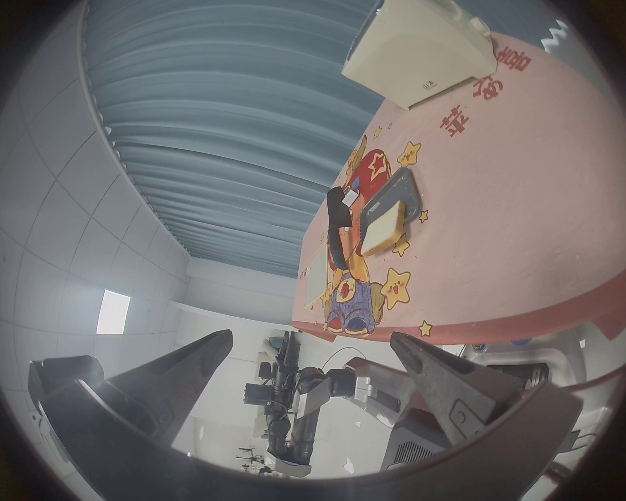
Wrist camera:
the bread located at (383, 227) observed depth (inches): 10.2
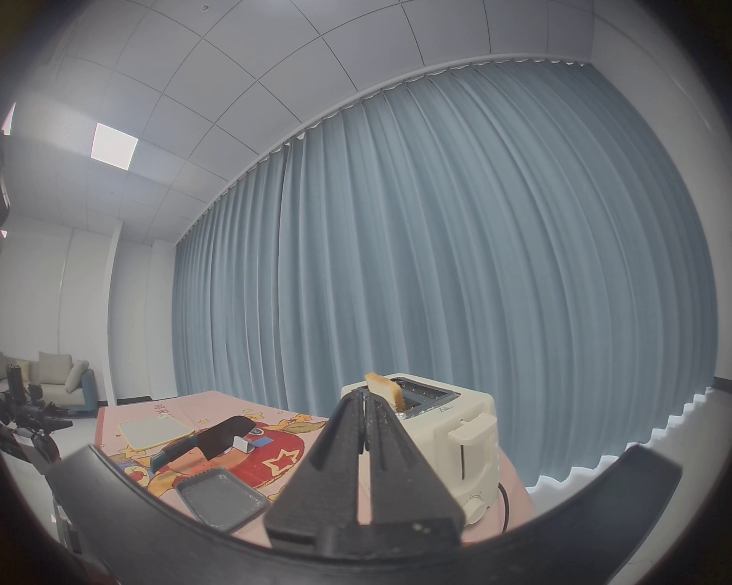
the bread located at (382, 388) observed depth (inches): 9.0
